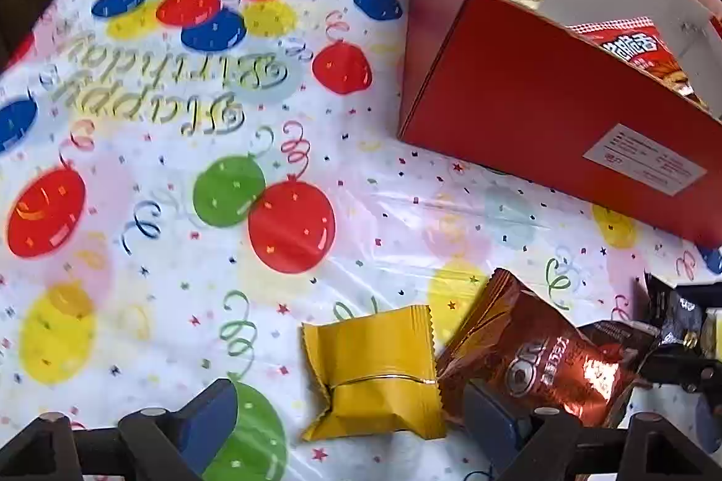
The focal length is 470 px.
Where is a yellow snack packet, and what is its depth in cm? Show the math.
Pixel: (374, 365)
Edges: (314, 373), (434, 371)
Size in pixels = sqrt((434 - 314)^2 + (373 - 371)^2) = 120 px
True size ≈ 4.9 cm
Depth = focal length * true size / size in pixels = 470 * 4.9 / 120 = 19.2 cm
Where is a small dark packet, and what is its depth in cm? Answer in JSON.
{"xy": [677, 317], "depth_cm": 22.8}
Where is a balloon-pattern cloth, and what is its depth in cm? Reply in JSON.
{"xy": [185, 175], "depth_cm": 21.9}
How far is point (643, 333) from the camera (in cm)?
18.9
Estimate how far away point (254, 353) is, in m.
0.194
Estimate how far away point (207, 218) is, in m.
0.213
